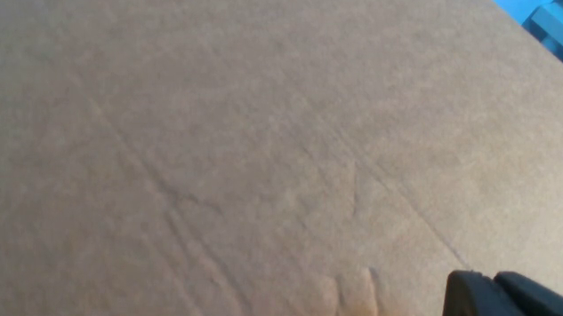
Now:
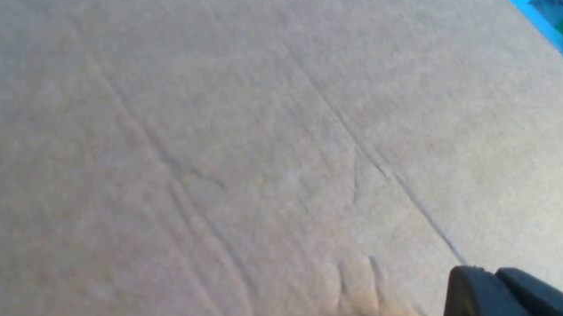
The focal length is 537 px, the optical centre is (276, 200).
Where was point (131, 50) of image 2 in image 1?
[131, 91]
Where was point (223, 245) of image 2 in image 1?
[219, 267]
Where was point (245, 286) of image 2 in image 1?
[240, 305]
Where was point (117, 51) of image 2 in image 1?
[118, 94]
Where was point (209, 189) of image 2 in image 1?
[205, 214]
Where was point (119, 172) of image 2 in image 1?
[118, 204]
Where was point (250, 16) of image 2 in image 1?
[247, 49]
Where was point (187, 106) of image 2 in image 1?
[184, 137]
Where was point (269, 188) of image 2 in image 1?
[266, 209]
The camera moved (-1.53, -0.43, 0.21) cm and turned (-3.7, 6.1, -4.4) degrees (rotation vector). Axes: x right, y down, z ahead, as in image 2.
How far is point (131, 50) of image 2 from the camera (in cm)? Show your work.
Same point in image 1: (131, 91)
Lens distortion: small
With the camera's turn undone = (131, 91) rotated by (3.7, -6.1, 4.4) degrees = (75, 36)
Disparity in x = 75 − 131 = -56 px
Pixels from centre = 75 − 276 = -201 px
Depth = (focal length × move right − pixels from centre × move ahead) / disparity = (537 × (-1.53) − (-201) × 0.21) / (-56) = (-821.61 − (-42.21)) / (-56) = -779.4 / (-56) = 13.9 cm
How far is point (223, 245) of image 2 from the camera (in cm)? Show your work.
Same point in image 1: (219, 267)
Lens distortion: small
With the camera's turn undone = (219, 267) rotated by (3.7, -6.1, 4.4) degrees = (157, 226)
Disparity in x = 157 − 223 = -66 px
Pixels from centre = 157 − 276 = -119 px
Depth = (focal length × move right − pixels from centre × move ahead) / disparity = (537 × (-1.53) − (-119) × 0.21) / (-66) = (-821.61 − (-24.99)) / (-66) = -796.62 / (-66) = 12.1 cm
